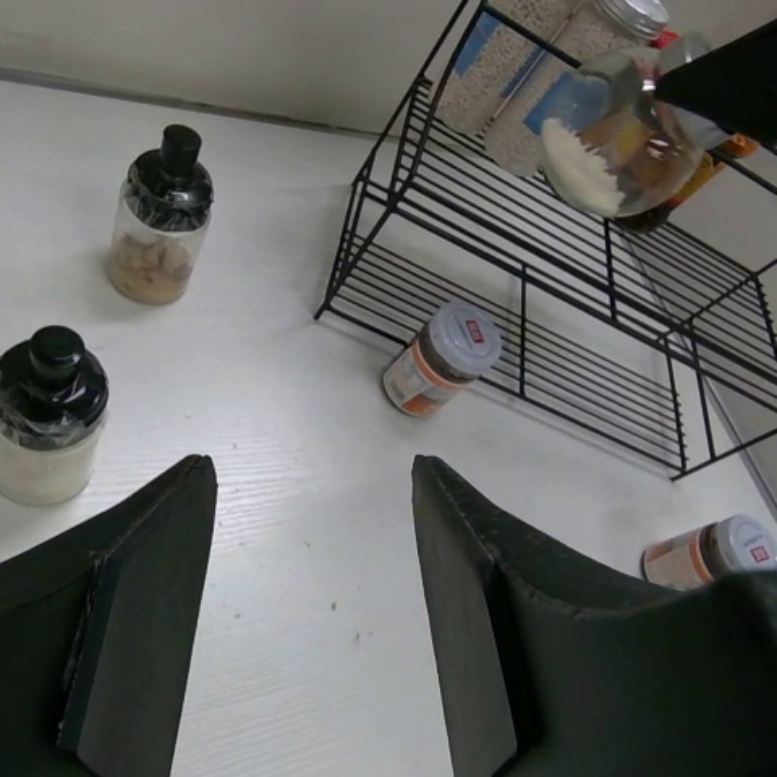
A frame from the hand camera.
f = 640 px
<question>Sideways adjustment for the grey-lidded jar @ <442, 361>? Answer in a sentence.</question>
<answer>Measured sideways from the fingers, the position of the grey-lidded jar @ <442, 361> is 88 millimetres right.</answer>
<question>How far forward, along the gripper's axis, is the grey-lidded jar @ <442, 361> from the tips of the jaws? Answer in a sentence.</question>
<answer>In the pointing direction, the distance still to close between the jaws and the grey-lidded jar @ <442, 361> is 250 millimetres.</answer>
